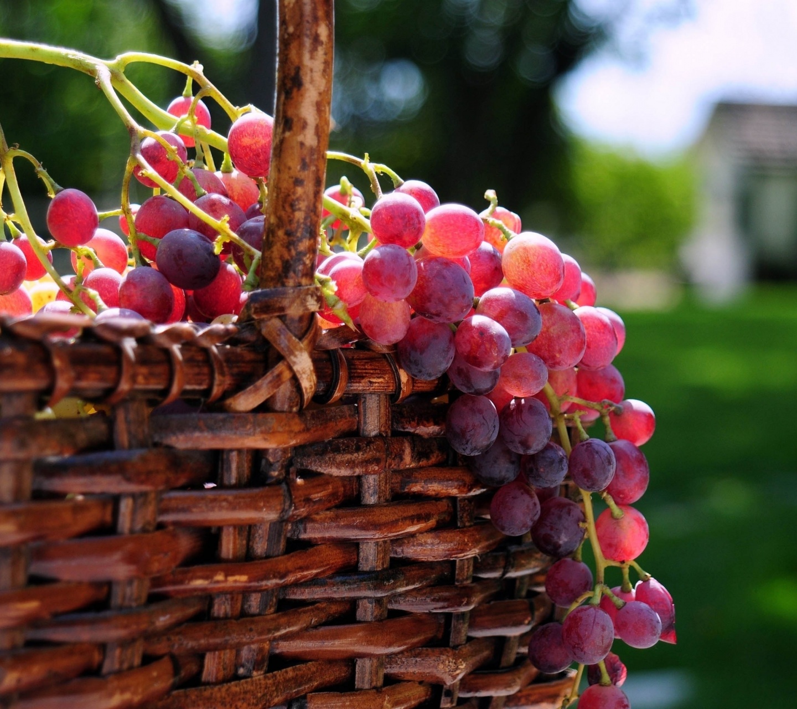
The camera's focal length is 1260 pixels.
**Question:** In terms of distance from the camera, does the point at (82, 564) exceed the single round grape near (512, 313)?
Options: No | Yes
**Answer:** No

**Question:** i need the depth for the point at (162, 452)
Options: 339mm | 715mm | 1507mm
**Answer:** 339mm

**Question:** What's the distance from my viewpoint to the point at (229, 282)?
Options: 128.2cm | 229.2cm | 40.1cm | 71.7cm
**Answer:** 40.1cm

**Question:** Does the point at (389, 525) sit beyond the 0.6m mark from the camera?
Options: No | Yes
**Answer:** No

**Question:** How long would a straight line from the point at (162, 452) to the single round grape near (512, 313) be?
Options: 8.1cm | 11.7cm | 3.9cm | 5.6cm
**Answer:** 11.7cm

